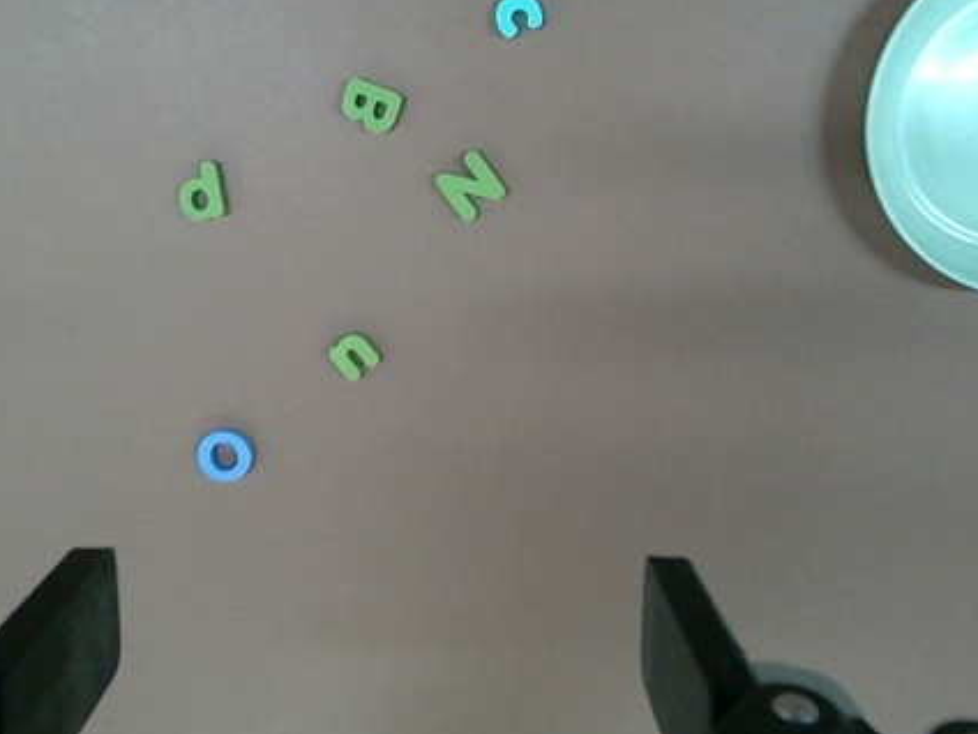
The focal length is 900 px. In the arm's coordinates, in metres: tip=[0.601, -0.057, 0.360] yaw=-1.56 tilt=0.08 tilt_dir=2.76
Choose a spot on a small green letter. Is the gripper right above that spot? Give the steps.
Small green letter: at (372, 102)
Going straight down, the gripper lands at: (440, 268)
Error right in the image ≈ -0.036 m
Error up in the image ≈ 0.095 m
Image right, in the arm's axes = (cos(yaw), sin(yaw)) = (cos(-1.56), sin(-1.56)) = (0.011, -1.000)
Image up, in the arm's axes = (-sin(yaw), cos(yaw)) = (1.000, 0.011)
Move = error right · image right + error up · image up = -0.036 · (0.011, -1.000) + 0.095 · (1.000, 0.011) = (0.095, 0.037) m
New position = tip + move = (0.601, -0.057) + (0.095, 0.037) = (0.696, -0.020) m
Distance to move = √(0.095² + 0.037²) = 0.102 m
Lined up (within 0.02 m)? 0.102 ≥ 0.02, so no
